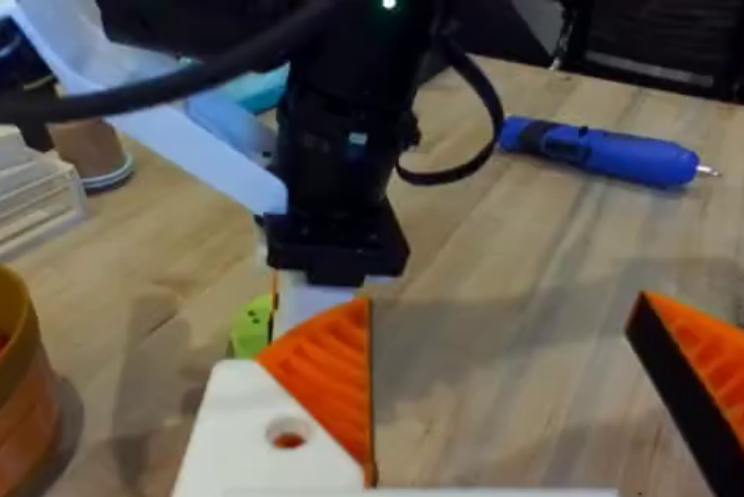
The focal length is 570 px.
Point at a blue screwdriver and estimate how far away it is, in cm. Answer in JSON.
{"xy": [653, 163], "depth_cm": 57.8}
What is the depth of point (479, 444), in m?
0.349
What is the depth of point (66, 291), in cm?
45.3
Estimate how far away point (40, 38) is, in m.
0.198
